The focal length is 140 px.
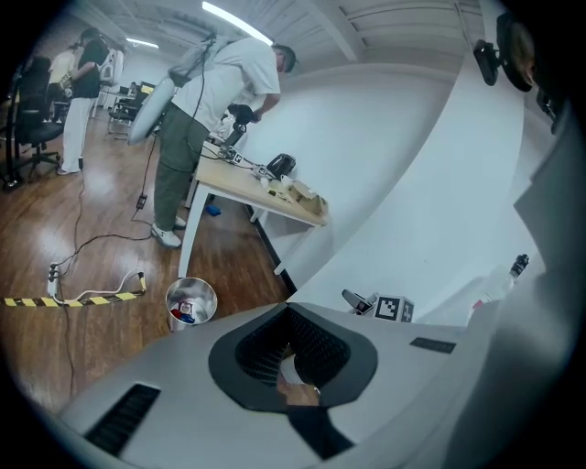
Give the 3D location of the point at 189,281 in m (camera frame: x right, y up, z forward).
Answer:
(-0.528, -0.272, 0.609)

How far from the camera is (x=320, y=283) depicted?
0.860 m

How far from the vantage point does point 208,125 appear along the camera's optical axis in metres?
0.601

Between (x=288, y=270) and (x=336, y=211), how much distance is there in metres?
0.765

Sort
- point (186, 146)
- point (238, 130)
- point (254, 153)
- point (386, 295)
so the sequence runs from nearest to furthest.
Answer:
1. point (386, 295)
2. point (186, 146)
3. point (238, 130)
4. point (254, 153)

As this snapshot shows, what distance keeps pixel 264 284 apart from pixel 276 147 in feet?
6.578

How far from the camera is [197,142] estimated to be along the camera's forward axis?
0.621 meters

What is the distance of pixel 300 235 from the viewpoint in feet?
4.516

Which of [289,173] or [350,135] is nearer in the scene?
[350,135]

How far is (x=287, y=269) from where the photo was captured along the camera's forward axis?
1.423 metres

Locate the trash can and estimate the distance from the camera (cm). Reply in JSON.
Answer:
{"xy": [190, 303], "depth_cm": 70.3}

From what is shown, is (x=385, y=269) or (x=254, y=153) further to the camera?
(x=254, y=153)

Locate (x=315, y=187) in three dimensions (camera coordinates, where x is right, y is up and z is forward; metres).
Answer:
(0.251, 0.431, 1.351)

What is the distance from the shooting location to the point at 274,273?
4.696 feet

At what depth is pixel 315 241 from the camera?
125.0 cm

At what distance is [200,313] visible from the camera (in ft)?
2.317

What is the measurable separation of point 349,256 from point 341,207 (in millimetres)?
501

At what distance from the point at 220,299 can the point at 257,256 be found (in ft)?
2.225
